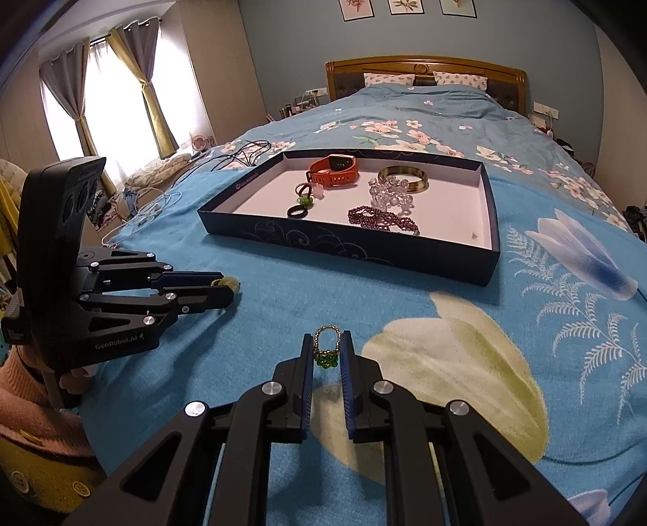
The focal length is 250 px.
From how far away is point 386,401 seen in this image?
0.073 metres

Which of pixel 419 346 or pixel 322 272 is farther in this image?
pixel 322 272

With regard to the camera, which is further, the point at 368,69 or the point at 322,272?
the point at 368,69

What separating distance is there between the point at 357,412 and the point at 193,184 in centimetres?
53.8

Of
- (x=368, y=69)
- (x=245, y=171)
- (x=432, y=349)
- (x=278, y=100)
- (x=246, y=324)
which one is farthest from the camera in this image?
(x=278, y=100)

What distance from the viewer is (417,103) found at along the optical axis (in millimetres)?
1165

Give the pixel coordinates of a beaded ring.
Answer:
(326, 349)

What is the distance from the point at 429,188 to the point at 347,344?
0.231 metres

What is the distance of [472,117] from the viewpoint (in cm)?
105.3

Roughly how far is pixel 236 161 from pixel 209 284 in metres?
0.842

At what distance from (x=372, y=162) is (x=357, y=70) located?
7.112ft

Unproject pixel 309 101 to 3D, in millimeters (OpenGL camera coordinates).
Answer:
(-154, 1857, -2093)

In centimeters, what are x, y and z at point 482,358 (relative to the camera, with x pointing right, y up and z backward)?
(9.1, -4.5, -11.8)

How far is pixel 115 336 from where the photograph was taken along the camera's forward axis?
91 mm

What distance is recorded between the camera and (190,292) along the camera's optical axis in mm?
154

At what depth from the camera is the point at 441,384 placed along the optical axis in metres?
0.114

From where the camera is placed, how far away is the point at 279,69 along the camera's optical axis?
1.956 m

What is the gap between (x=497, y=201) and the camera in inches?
8.63
